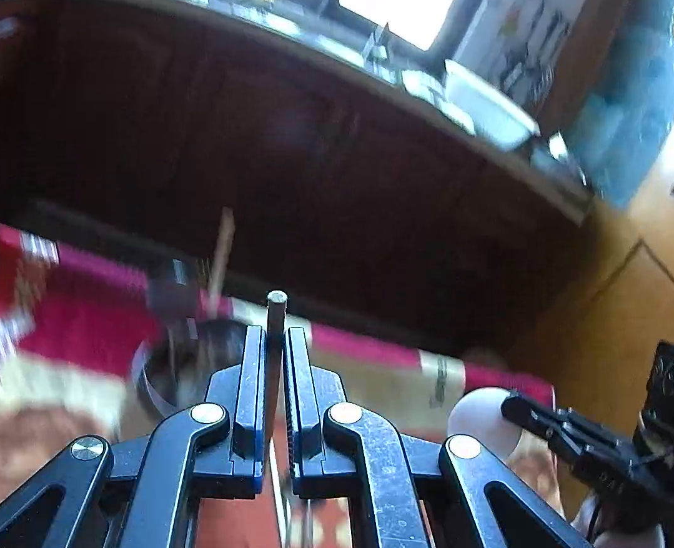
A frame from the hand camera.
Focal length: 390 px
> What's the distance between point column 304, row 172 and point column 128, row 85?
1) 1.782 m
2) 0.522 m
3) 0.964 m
2
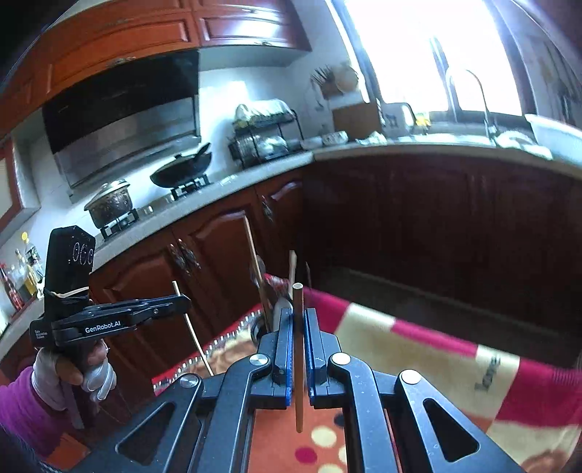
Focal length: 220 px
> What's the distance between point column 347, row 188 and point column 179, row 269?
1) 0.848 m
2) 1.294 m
1
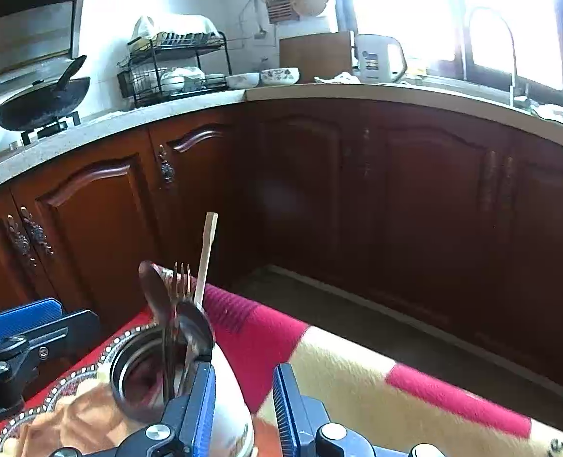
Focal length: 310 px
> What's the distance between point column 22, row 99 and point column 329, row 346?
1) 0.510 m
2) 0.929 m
2
